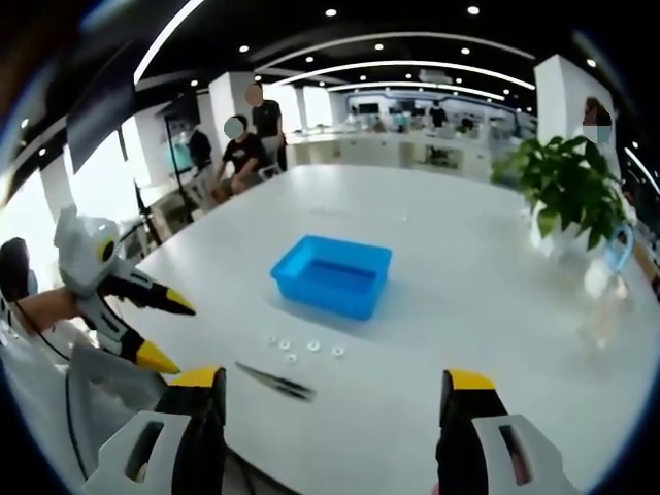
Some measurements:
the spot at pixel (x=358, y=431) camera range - 7.3 in.
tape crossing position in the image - Not in frame.
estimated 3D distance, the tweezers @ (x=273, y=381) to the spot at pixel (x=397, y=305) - 8.3 in.
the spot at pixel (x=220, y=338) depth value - 11.8 in.
